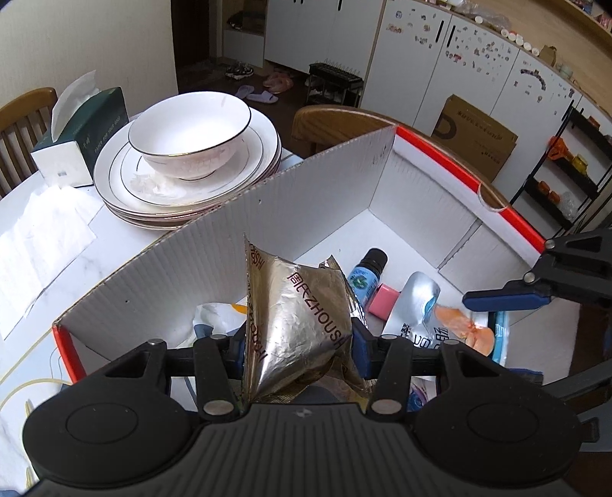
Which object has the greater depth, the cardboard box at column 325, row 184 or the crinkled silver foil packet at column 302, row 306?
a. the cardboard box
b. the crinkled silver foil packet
a
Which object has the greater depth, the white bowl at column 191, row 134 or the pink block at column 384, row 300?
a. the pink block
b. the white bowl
b
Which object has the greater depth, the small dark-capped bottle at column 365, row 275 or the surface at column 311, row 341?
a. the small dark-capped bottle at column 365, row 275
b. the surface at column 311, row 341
a
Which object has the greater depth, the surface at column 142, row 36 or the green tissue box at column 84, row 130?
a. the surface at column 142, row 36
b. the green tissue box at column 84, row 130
a
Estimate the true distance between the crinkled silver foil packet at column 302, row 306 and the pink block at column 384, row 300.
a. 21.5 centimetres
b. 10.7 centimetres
b
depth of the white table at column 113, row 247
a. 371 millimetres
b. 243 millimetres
b
